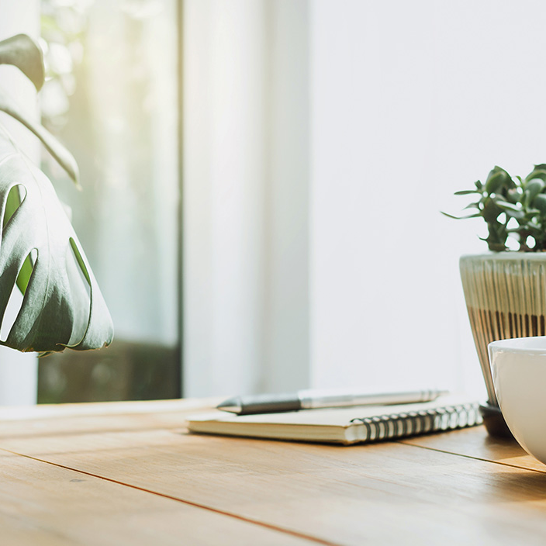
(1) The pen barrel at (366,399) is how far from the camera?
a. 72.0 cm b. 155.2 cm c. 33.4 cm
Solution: a
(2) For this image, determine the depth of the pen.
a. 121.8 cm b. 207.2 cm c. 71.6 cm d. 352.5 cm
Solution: c
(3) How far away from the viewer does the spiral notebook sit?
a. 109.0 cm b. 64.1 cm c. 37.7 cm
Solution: b
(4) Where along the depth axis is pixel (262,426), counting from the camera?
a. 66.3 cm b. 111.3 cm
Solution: a
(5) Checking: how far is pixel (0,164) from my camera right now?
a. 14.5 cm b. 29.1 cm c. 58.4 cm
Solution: c
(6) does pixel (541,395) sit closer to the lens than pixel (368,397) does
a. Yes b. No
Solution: a
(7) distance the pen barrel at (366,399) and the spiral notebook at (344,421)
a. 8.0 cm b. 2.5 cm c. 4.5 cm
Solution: a
